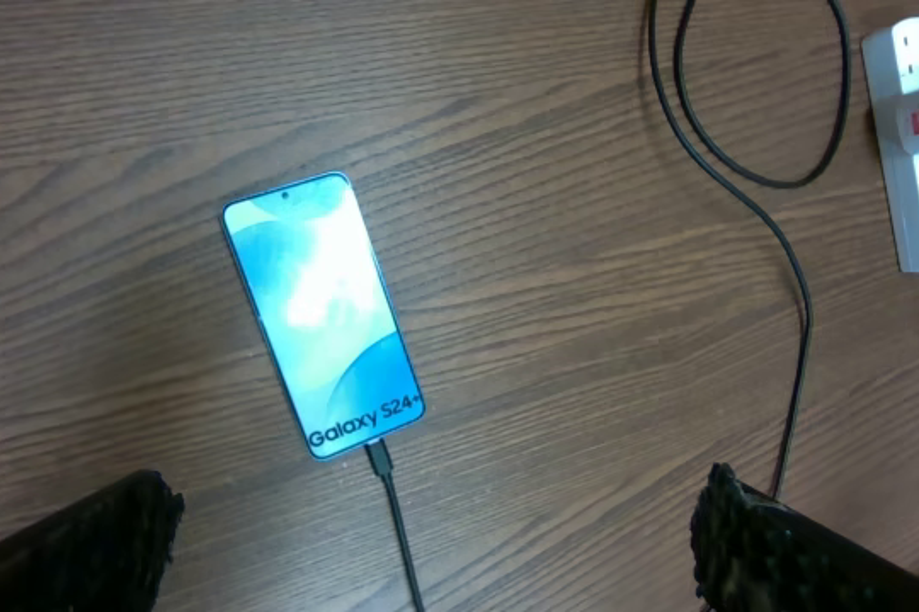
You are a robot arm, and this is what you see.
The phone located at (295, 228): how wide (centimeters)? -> The physical width of the phone located at (295, 228) comes out to 7.4 centimeters.
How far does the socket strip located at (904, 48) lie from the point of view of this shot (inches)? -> The camera sees the socket strip located at (904, 48) at a depth of 17.0 inches.
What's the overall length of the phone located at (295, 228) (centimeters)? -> The longest measurement of the phone located at (295, 228) is around 15.5 centimeters.
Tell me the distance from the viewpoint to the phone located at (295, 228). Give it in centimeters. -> The z-distance from the camera to the phone located at (295, 228) is 31.5 centimeters.
